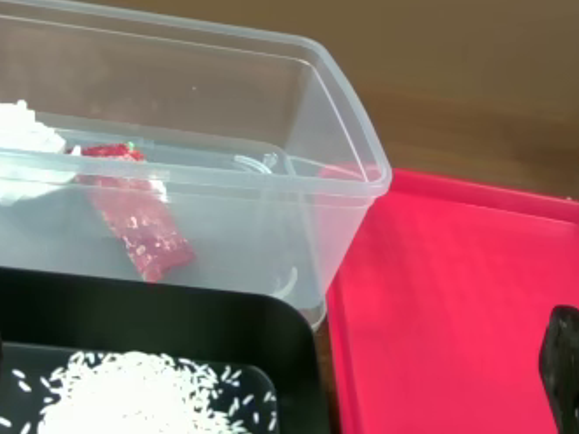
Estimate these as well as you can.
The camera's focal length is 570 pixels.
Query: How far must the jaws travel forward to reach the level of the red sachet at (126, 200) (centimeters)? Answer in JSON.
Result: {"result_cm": 14.3}
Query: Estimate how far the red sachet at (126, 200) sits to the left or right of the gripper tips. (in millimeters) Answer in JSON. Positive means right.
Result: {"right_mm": -64}
